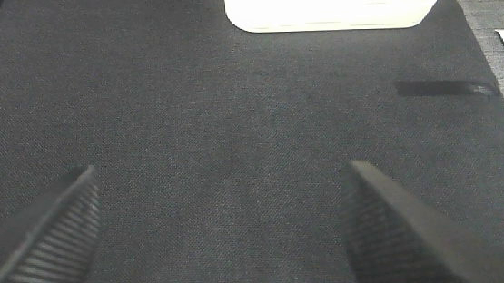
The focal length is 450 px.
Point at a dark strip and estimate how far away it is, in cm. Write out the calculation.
Position in the image: (414, 89)
Opposite edges: (397, 88), (498, 88)
Span in the image = 498 - 397 = 101 px
Real span ≈ 9.5 cm
Distance from the camera = focal length × real span / span in the image = 450 × 9.5 / 101 = 42.3 cm
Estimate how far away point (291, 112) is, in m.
0.411
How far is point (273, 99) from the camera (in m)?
0.419
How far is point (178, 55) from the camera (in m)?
0.447
